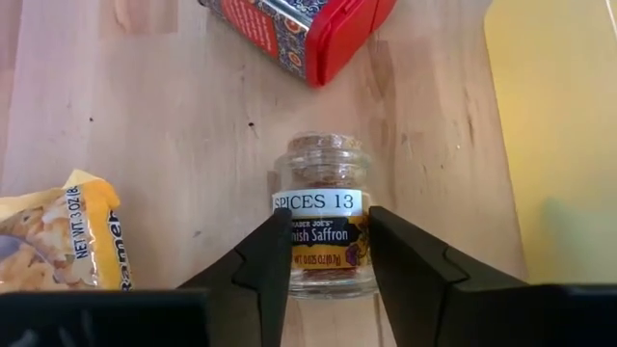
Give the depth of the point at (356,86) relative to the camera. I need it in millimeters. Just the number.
142
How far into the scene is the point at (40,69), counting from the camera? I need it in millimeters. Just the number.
149
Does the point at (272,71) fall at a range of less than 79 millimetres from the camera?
Nope
